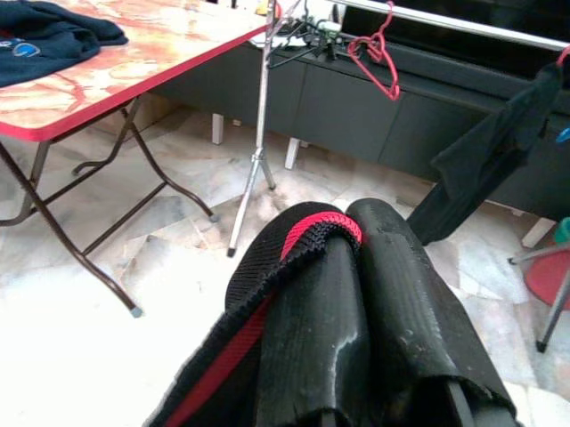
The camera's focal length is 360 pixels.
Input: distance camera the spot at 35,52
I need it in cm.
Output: It's roughly 55.9 cm from the lens.
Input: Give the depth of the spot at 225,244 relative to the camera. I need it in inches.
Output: Estimated at 48.0 in.
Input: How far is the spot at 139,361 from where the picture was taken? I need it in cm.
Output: 90.2 cm.
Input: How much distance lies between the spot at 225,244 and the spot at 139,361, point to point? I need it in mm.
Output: Looks like 448 mm.
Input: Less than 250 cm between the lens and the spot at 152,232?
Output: Yes.
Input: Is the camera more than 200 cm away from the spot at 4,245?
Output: No.
